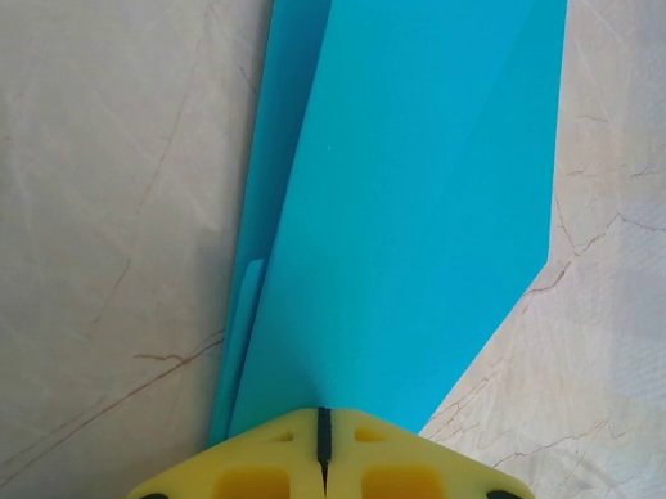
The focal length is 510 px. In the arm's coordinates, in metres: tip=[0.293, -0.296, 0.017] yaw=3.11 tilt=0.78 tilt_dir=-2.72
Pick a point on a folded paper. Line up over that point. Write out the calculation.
Folded paper: pixel (418, 194)
Where the gripper would land: (312, 431)
Offset right in the picture ≈ 0.026 m
Offset up in the picture ≈ 0.044 m
Picture right, in the arm's axes = (cos(yaw), sin(yaw)) = (cos(3.11), sin(3.11)) = (-1.000, 0.032)
Picture up, in the arm's axes = (-sin(yaw), cos(yaw)) = (-0.032, -1.000)
Move = offset right * picture right + offset up * picture up = 0.026 * (-1.000, 0.032) + 0.044 * (-0.032, -1.000) = (-0.027, -0.043) m
Target = tip + move = (0.293, -0.296) + (-0.027, -0.043) = (0.266, -0.339) m
Length of the move = sqrt((-0.027)^2 + (-0.043)^2) = 0.051 m
Lined up to begin with (within 0.02 m)? 0.051 >= 0.02, so no
